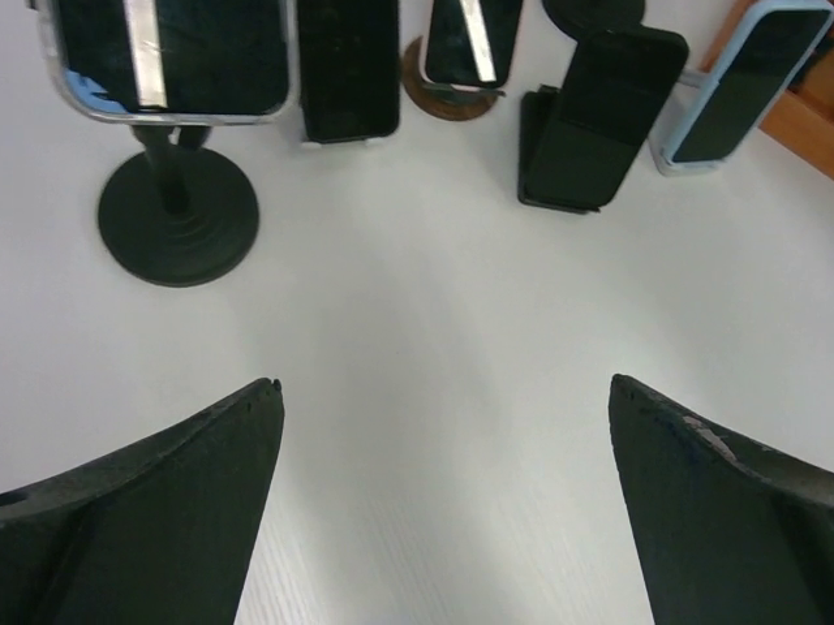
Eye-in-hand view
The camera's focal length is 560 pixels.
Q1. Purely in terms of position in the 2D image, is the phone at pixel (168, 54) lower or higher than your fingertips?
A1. higher

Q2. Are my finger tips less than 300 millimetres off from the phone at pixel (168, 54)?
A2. yes

